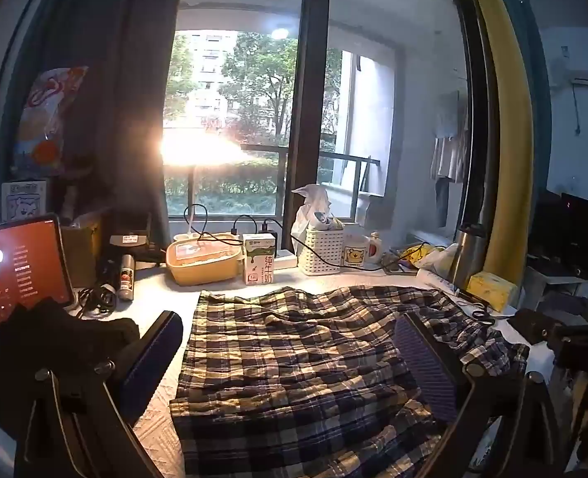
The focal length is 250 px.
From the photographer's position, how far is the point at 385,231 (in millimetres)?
2392

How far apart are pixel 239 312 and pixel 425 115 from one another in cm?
225.0

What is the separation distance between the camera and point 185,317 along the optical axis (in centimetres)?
39.2

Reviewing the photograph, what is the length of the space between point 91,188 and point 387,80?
2.563 m

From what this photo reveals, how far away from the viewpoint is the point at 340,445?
7.46 inches

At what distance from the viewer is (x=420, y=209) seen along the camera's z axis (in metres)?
2.090

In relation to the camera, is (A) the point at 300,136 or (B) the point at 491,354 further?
(A) the point at 300,136

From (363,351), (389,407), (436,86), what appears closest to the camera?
(389,407)

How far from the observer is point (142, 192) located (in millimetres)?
487

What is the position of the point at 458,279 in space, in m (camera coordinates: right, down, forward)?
(0.420, 0.101, 0.545)

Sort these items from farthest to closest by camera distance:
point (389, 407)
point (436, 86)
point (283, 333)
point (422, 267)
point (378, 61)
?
point (378, 61)
point (436, 86)
point (422, 267)
point (283, 333)
point (389, 407)

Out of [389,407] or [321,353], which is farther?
[321,353]

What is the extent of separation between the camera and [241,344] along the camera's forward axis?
13.70 inches

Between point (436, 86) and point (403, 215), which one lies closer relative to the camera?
point (436, 86)

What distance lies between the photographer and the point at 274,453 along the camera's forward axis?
177 millimetres

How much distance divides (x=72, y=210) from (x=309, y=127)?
61.6 cm

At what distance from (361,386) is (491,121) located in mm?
1011

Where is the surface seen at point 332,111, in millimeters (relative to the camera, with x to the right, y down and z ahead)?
(470, -1542, 2790)

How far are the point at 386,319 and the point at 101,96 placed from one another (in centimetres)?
77.9

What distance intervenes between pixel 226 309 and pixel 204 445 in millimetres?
268

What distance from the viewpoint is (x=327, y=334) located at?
0.371 meters

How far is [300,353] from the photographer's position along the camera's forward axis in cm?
33.3

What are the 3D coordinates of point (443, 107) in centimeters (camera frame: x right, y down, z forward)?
(113.0, -99.6, 149.6)
